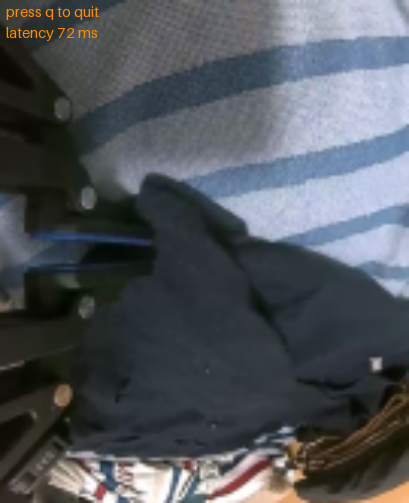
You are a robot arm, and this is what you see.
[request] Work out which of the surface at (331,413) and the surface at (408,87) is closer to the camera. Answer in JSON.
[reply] {"answer": "surface at (408,87)"}
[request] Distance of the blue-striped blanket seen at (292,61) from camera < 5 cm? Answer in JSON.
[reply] {"answer": false}
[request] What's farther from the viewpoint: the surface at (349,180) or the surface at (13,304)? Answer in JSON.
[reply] {"answer": "surface at (13,304)"}
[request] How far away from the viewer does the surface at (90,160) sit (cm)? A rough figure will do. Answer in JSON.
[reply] {"answer_cm": 9}
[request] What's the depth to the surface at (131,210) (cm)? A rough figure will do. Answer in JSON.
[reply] {"answer_cm": 11}
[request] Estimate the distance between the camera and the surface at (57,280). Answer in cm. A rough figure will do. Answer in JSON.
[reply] {"answer_cm": 7}
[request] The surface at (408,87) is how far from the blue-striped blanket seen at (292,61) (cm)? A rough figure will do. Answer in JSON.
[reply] {"answer_cm": 6}
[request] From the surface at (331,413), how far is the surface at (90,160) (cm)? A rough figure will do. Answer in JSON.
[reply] {"answer_cm": 48}
